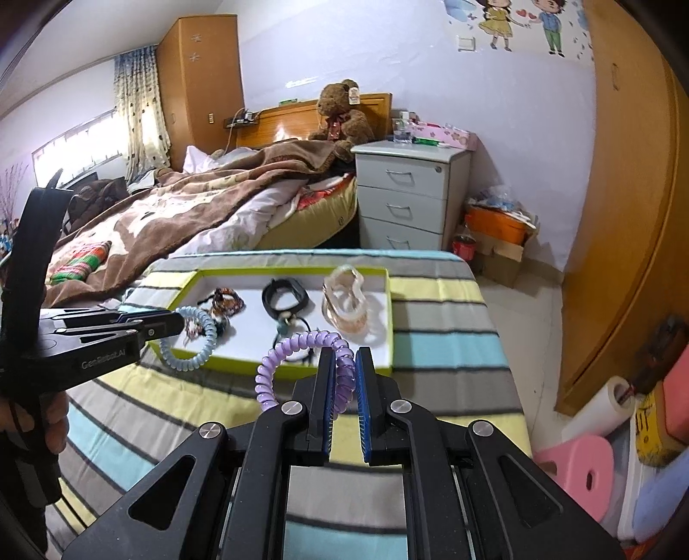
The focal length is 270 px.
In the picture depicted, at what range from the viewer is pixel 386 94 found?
1089mm

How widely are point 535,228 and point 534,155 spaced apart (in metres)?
0.379

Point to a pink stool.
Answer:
(581, 473)

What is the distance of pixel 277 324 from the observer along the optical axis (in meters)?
0.292

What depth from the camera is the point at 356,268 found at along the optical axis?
13.18 inches

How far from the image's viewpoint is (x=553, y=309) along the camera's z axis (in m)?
0.949

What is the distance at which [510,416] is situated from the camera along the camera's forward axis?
187 millimetres

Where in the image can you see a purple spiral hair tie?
(296,349)

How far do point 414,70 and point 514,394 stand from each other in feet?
4.870

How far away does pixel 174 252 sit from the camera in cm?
62.4

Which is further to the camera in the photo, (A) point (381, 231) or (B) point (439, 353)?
(A) point (381, 231)

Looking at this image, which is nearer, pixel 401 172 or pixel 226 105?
pixel 401 172

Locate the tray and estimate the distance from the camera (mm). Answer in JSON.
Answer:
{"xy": [389, 328], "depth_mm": 251}

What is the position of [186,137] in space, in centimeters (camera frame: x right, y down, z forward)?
(-132.7, -129.5, 169.1)

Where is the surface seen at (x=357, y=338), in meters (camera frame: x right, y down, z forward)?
(0.016, 0.053, 0.284)

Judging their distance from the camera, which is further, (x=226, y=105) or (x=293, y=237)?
(x=226, y=105)

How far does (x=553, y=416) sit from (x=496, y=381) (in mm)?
715

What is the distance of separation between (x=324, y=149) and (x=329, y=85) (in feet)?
1.176

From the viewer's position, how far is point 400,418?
2.74 inches

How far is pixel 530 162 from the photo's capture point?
36.06 inches
